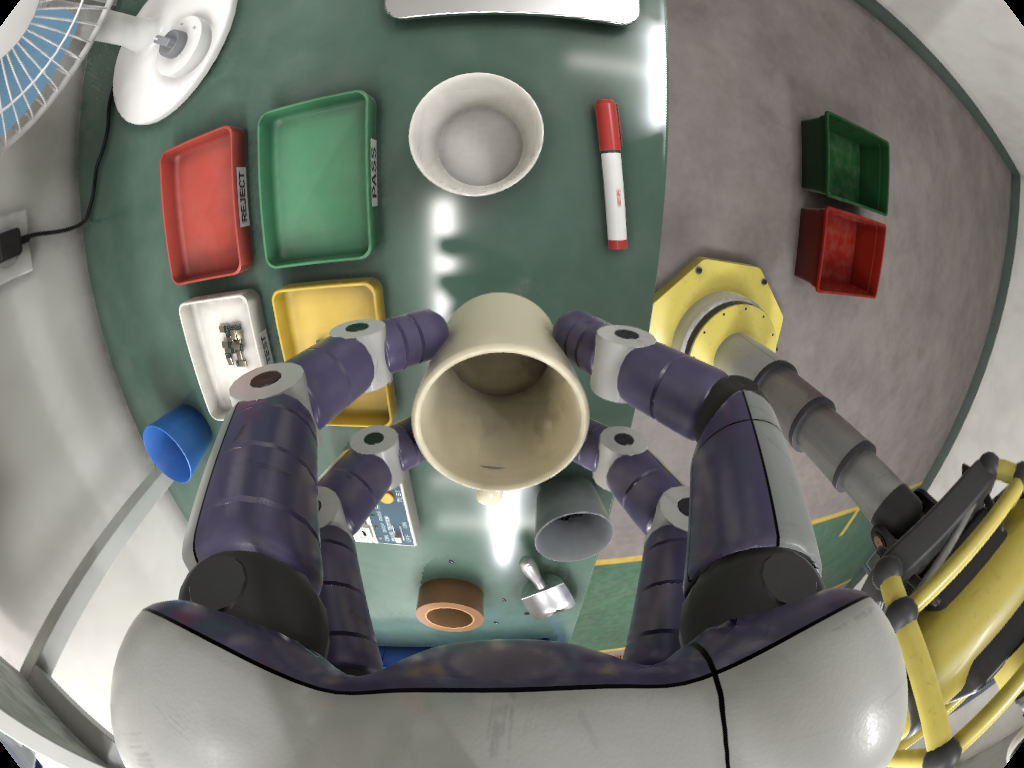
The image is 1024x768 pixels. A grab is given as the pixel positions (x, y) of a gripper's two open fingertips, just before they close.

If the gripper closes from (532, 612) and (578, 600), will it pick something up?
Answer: No

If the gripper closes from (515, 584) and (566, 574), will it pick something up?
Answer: Yes

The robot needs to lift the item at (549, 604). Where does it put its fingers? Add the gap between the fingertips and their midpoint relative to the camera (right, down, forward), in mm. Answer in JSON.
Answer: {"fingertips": [[518, 593], [569, 579]], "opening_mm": 88, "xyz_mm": [51, 328, 547]}

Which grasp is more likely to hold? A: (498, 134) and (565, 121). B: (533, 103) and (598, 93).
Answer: A

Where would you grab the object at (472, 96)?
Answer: [[407, 163], [442, 150]]

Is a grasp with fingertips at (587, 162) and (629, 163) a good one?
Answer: Yes

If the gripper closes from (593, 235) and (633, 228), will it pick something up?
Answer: No

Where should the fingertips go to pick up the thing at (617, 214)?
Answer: [[589, 174], [630, 173]]

